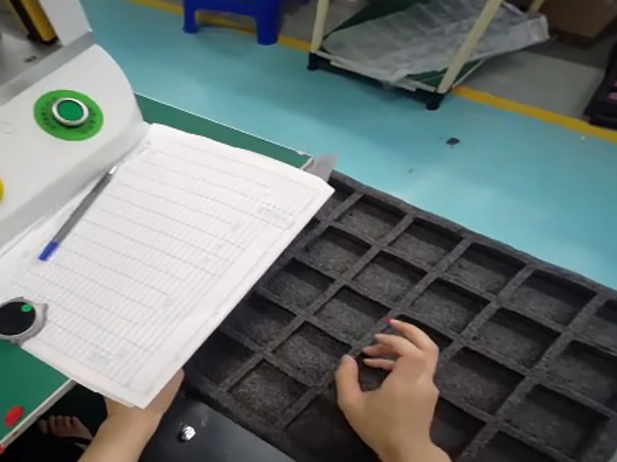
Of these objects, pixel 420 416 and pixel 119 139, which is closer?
pixel 420 416

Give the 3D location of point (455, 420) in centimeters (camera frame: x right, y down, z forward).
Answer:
(13.1, 23.6, 43.0)

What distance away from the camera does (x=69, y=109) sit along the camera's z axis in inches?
13.83

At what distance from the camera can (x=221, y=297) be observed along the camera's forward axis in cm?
34.2

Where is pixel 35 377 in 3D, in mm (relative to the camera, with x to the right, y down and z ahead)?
(-205, 147, 280)

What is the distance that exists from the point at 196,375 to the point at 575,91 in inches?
57.42

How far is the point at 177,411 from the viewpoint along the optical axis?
34.00 inches

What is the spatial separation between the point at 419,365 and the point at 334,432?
13.1cm

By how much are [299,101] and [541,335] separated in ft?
3.607

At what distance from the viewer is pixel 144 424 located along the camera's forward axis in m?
0.330

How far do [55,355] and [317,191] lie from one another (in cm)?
28.6

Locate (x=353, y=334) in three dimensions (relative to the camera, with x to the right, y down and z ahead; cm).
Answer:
(4.2, 14.1, 45.8)

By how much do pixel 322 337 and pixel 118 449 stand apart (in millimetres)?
246

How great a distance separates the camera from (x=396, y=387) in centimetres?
34.5

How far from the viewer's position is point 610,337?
1.639ft

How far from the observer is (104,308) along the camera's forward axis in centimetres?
32.1

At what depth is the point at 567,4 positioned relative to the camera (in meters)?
1.443

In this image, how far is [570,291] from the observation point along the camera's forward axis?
52.3 cm

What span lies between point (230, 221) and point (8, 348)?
0.231 metres
